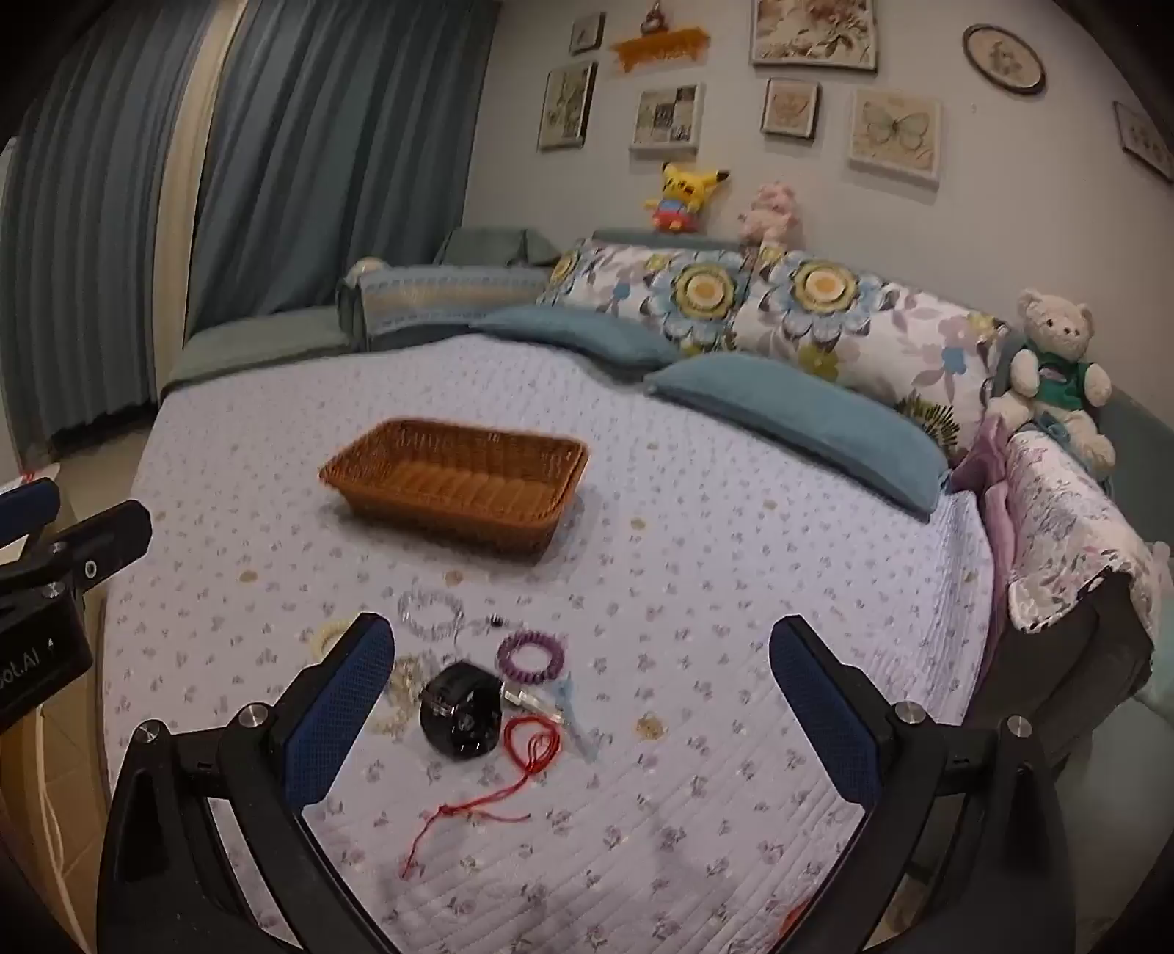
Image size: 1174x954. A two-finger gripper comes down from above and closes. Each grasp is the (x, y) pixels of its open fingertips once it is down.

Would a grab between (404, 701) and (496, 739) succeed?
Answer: Yes

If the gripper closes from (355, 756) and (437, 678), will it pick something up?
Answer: No

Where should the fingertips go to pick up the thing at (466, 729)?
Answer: [[428, 674], [495, 752]]

